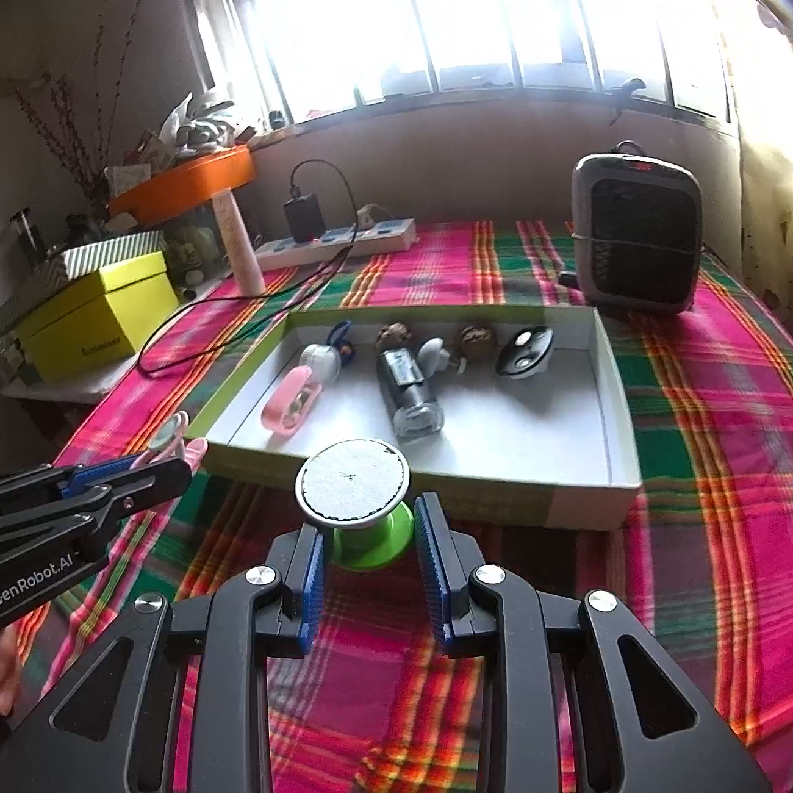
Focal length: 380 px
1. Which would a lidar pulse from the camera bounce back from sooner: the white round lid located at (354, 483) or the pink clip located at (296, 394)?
the white round lid
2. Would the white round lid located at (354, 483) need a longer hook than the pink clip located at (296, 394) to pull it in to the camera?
no
